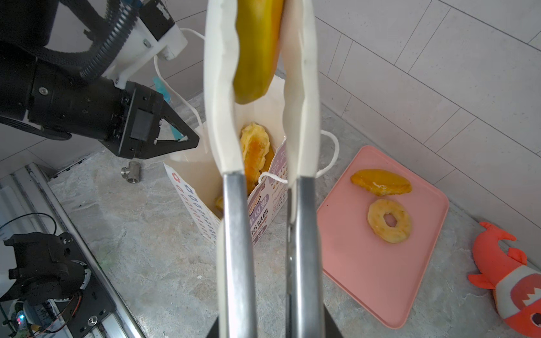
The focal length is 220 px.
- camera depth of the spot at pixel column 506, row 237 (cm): 49.5
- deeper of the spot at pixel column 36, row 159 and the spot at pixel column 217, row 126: spot at pixel column 36, row 159
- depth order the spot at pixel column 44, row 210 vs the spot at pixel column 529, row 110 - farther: spot at pixel column 44, row 210
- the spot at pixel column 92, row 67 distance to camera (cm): 17.4
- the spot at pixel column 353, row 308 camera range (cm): 43.8
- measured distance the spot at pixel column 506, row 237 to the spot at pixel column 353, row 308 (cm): 40.4
